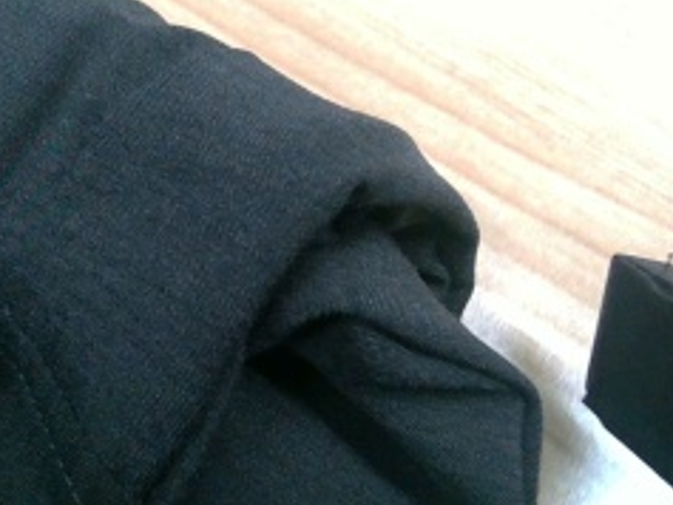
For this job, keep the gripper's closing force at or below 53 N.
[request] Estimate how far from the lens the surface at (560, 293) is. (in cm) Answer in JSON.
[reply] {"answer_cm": 12.1}
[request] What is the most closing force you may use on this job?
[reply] 53 N
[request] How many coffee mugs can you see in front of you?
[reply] There are no coffee mugs in view.
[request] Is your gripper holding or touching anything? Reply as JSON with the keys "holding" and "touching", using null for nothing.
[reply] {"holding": null, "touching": null}
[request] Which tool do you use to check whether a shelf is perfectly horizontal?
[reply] A spirit level
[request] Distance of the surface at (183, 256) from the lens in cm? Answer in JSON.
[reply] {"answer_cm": 9.0}
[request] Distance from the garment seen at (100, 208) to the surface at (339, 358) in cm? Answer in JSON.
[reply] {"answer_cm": 4.3}
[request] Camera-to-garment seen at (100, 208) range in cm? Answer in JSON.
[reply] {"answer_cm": 9.3}
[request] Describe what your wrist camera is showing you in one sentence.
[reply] A dark, folded piece of fabric that looks like clothing lies on a light wood-grain surface, with a black angular part at the right edge.
